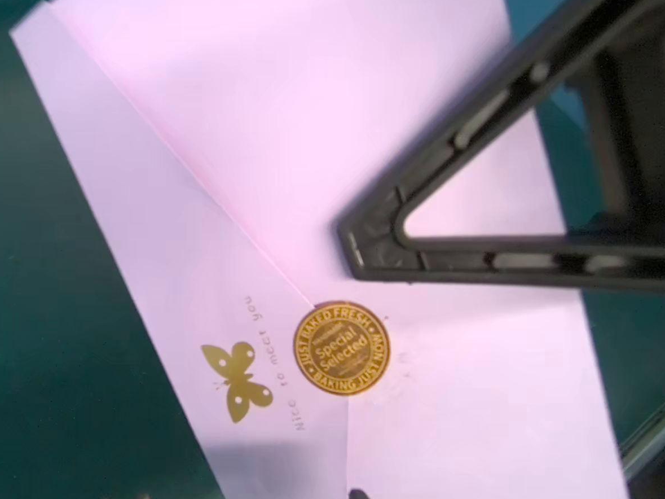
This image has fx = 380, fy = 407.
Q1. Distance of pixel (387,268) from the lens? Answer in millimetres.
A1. About 106 millimetres from the camera.

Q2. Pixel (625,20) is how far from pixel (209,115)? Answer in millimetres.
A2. approx 78 millimetres

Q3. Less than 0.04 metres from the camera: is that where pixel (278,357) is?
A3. No.

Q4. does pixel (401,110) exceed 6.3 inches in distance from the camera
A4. No.

